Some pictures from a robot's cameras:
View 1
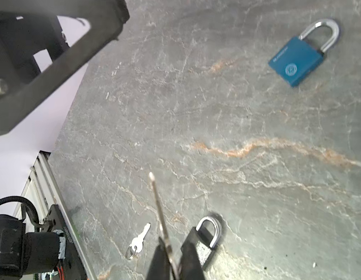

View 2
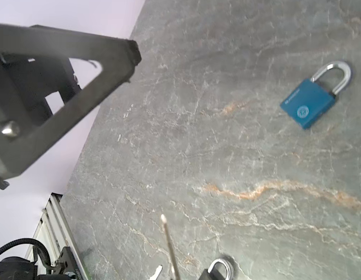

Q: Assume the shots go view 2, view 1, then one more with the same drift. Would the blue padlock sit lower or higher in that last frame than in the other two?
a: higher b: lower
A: a
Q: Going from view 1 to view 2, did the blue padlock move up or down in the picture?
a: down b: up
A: a
